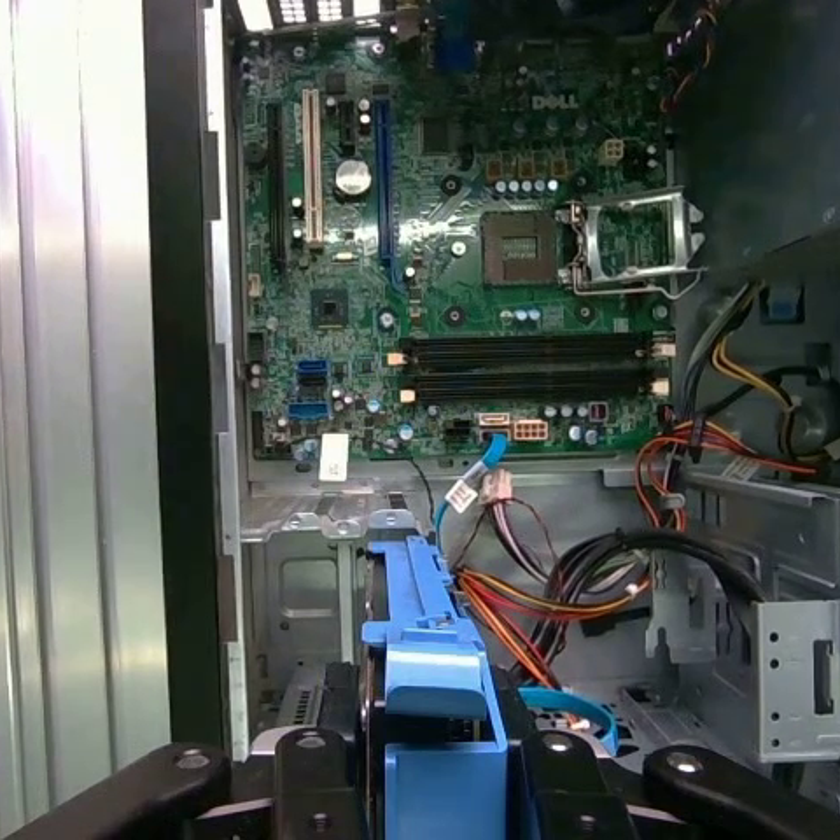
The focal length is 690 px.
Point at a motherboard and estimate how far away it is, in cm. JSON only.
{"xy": [417, 328], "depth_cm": 39.6}
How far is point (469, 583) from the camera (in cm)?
36.8
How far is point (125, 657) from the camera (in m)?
0.418
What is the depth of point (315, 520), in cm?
26.7
